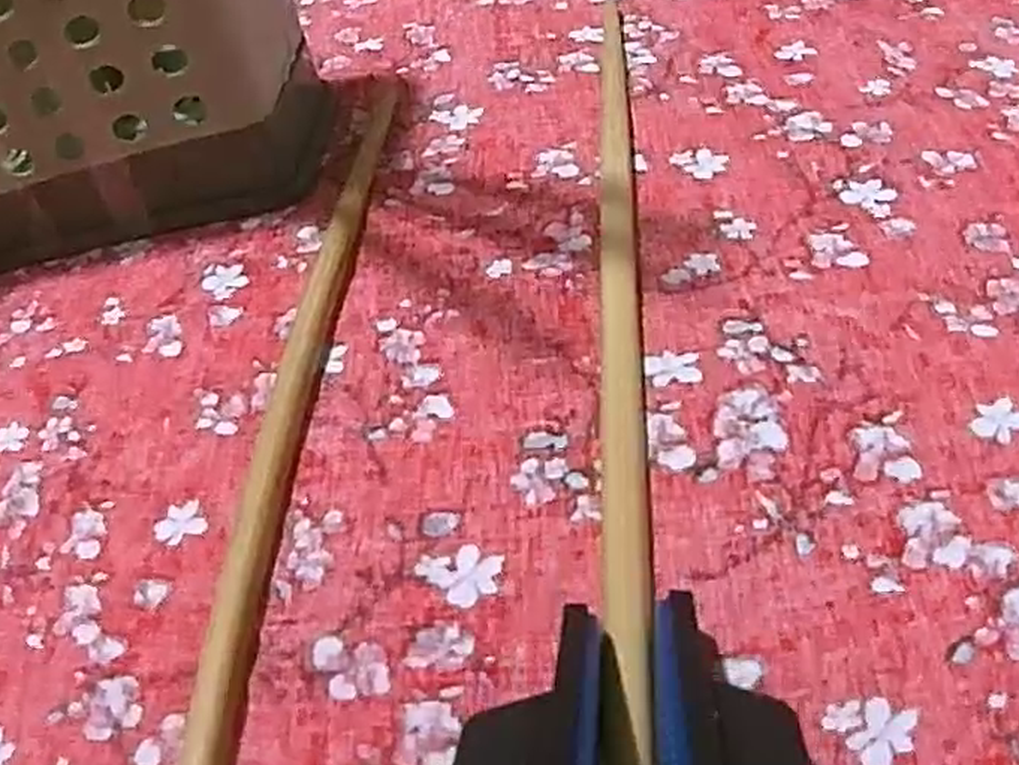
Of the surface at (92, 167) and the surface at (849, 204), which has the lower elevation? surface at (849, 204)
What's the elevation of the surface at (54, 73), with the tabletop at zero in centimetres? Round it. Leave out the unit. 5
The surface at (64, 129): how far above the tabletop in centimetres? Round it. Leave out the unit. 4
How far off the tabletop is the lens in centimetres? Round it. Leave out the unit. 12
